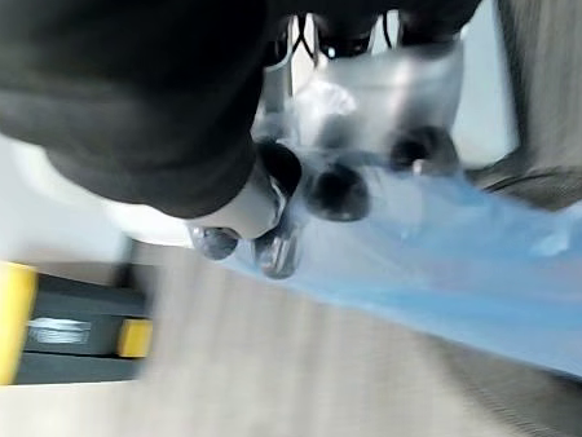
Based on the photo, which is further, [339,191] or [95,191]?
[339,191]

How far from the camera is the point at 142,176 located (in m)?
0.069

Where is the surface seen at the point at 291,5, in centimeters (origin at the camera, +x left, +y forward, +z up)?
(0.0, 6.8, 3.5)

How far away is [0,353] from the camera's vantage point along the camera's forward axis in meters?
1.013

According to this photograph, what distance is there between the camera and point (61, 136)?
0.058 m

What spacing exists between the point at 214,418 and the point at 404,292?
836mm

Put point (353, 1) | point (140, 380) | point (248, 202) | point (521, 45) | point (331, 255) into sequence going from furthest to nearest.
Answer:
point (140, 380), point (521, 45), point (331, 255), point (248, 202), point (353, 1)

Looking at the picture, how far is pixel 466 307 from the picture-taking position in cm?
22.5

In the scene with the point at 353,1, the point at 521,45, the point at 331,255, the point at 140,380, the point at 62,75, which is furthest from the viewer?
the point at 140,380

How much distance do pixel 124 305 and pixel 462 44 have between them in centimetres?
130.2

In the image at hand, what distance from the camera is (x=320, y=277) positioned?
0.167m

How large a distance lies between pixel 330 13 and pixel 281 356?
806 millimetres

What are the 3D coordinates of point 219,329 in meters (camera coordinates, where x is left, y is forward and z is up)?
(0.173, 0.956, -0.265)

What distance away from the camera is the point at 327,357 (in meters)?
0.741

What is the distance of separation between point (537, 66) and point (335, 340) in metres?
0.535

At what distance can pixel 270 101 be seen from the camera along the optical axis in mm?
120

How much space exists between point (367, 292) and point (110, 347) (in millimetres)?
1245

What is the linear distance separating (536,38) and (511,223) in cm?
53.2

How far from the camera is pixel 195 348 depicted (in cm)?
99.0

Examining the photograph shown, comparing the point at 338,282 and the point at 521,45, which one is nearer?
the point at 338,282

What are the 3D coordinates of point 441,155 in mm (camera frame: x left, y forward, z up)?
(-44, 123, 18)

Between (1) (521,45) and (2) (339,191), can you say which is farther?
(1) (521,45)

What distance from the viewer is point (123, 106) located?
2.10 inches
